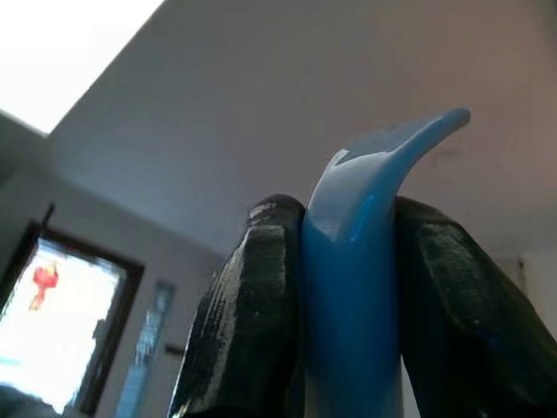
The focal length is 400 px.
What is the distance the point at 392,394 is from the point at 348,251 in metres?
0.03

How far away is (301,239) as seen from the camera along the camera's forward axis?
0.08m

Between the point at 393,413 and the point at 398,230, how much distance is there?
0.04 metres

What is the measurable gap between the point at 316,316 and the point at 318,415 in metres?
0.02

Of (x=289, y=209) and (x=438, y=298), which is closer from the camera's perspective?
(x=438, y=298)

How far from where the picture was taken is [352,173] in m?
0.08

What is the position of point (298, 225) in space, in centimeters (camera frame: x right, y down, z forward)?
(0.4, 0.3, 8.2)

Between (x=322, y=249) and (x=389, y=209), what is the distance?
1.5cm

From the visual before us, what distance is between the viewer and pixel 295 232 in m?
0.08

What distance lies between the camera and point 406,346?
72mm

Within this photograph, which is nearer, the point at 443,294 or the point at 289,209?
the point at 443,294

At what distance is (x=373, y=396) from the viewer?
0.08 meters

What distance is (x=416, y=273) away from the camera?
0.220 feet

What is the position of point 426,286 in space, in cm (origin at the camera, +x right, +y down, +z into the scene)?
(2.3, 1.2, 6.4)

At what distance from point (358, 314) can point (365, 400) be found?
17 millimetres

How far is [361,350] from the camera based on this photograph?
0.07m

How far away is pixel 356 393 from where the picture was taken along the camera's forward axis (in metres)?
0.08

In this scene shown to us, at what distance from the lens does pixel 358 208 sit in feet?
0.25

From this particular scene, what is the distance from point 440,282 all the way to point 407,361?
0.02 meters

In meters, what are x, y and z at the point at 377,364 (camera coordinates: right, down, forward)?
(0.019, 0.029, 0.075)
